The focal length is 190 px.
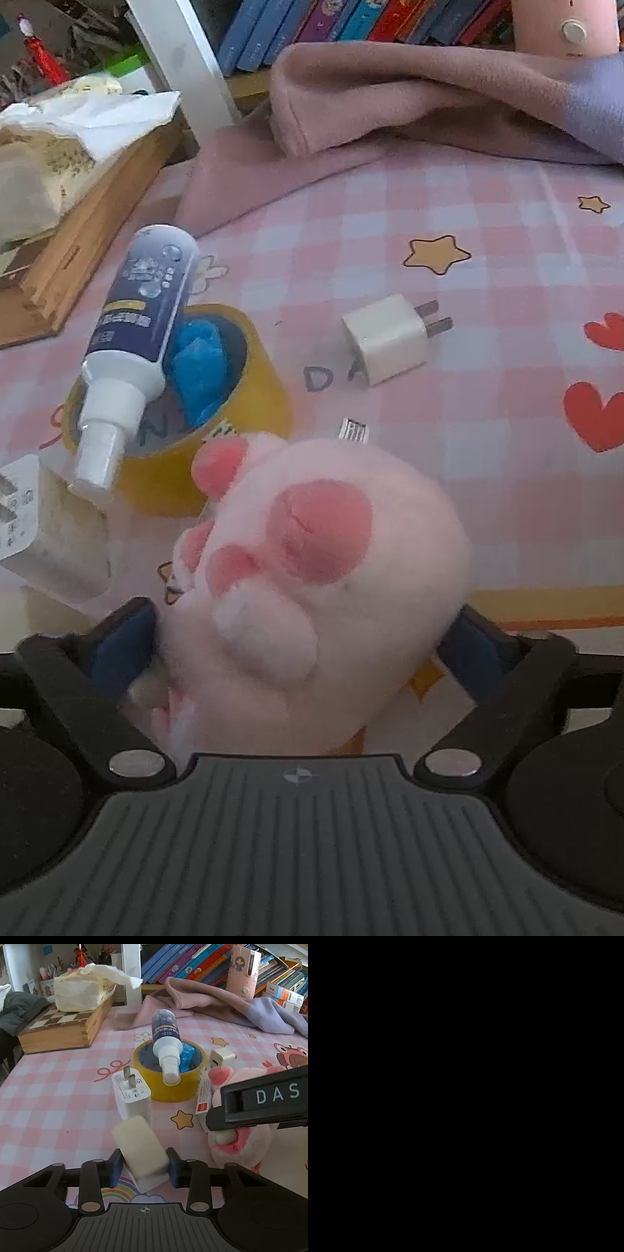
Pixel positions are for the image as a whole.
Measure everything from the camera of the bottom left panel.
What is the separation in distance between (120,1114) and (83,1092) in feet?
0.220

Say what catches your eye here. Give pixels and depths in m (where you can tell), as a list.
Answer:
- spray bottle (166,1045): 0.191 m
- tissue pack (81,993): 0.275 m
- yellow tape roll (170,1085)
- white plug charger (132,1095): 0.161 m
- thin red-and-white box (204,1098)
- cream rectangular block (140,1147): 0.129 m

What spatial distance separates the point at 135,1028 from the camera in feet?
1.162

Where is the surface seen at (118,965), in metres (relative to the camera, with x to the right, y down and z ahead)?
(-0.096, -0.377, 0.422)

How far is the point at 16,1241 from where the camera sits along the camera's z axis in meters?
0.031

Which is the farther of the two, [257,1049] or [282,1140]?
[257,1049]

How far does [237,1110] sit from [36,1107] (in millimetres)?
234

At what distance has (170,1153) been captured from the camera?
5.08 inches

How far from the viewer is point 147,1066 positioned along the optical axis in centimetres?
20.9

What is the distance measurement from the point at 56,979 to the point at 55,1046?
129 millimetres

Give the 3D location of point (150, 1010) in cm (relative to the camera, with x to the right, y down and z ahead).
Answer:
(-0.5, -17.9, 34.9)

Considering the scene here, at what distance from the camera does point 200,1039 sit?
0.329m

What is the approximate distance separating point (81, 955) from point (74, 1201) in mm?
534

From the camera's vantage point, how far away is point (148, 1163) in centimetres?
12.2

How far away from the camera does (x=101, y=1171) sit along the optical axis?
0.091 m

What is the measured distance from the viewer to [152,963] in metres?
0.437

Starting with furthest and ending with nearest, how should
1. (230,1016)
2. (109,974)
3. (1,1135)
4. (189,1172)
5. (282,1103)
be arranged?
(230,1016)
(109,974)
(1,1135)
(189,1172)
(282,1103)

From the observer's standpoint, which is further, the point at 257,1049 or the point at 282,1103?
the point at 257,1049
